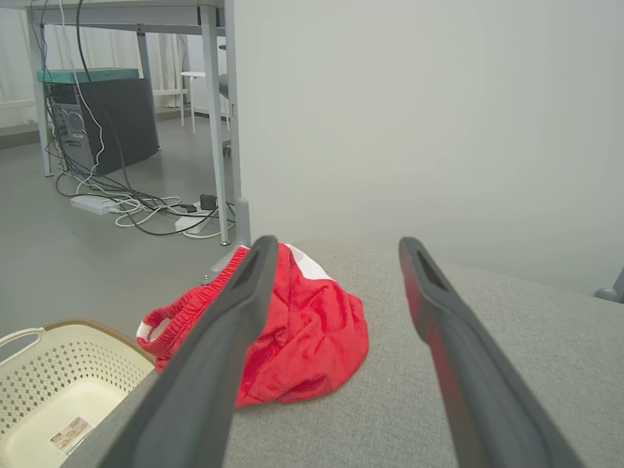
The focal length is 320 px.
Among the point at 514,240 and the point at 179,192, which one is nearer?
the point at 514,240

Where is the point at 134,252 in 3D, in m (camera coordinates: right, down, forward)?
(-0.713, 0.074, 1.355)

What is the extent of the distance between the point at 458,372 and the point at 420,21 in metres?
0.73

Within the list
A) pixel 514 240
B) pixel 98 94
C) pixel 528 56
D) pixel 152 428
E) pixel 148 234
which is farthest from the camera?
pixel 98 94

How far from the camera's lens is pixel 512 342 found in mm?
322

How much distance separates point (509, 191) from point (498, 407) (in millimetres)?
729

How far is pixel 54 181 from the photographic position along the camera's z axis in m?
1.99

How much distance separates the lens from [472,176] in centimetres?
67.4

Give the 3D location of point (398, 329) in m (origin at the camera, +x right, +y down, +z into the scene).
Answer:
(0.096, 0.106, 0.347)

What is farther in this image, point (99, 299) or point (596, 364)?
point (99, 299)

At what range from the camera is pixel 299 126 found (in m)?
0.83

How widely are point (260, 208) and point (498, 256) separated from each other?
27.11 inches

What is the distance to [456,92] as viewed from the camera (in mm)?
623

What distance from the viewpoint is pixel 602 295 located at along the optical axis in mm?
632

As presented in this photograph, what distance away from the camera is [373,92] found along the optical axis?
0.70 m

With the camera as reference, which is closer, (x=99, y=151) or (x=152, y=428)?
(x=152, y=428)

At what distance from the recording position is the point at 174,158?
7.627 feet

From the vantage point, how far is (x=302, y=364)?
0.28m

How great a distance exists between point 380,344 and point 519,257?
0.56 m

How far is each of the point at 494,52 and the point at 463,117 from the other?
0.13 meters

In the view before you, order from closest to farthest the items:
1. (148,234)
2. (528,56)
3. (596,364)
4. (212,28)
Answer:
1. (596,364)
2. (528,56)
3. (212,28)
4. (148,234)

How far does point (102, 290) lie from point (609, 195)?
4.839 ft

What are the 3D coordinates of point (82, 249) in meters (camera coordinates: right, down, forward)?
(-0.938, 0.065, 1.379)
